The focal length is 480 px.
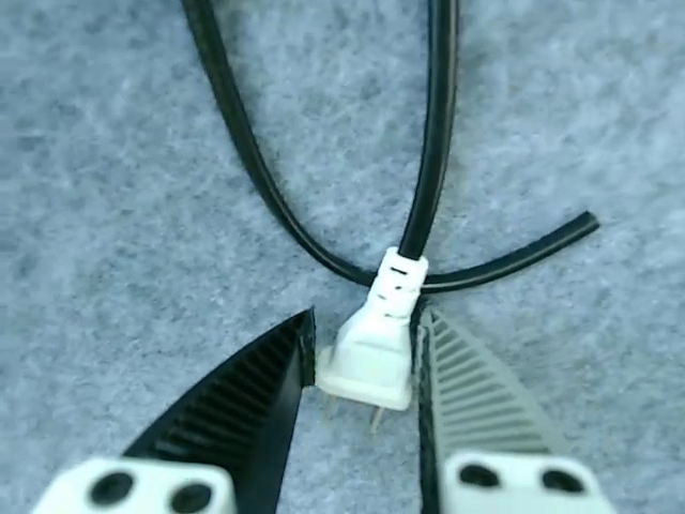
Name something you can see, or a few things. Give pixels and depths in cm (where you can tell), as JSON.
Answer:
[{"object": "white two-prong plug", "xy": [370, 362], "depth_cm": 11.5}, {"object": "black cord", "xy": [434, 160]}]

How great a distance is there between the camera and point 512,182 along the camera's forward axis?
106 mm

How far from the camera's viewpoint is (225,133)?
3.98 inches

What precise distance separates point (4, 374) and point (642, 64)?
17.1 cm

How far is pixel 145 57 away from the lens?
0.094 m

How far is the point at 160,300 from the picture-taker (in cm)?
12.1

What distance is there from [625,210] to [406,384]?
64 millimetres

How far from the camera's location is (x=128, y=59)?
94mm

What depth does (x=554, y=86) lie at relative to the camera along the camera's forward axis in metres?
0.096

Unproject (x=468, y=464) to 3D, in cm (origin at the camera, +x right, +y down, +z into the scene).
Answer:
(1.9, 3.1, 7.4)

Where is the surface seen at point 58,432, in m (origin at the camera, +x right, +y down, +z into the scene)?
(-0.085, 0.052, 0.144)

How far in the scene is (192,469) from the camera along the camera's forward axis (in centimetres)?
7.4

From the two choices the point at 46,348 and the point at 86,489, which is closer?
the point at 86,489

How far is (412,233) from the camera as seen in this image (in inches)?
4.16

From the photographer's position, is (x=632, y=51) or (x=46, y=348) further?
(x=46, y=348)

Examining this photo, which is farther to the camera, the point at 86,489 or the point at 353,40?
the point at 353,40

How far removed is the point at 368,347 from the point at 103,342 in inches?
2.77

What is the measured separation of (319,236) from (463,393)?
0.047 meters
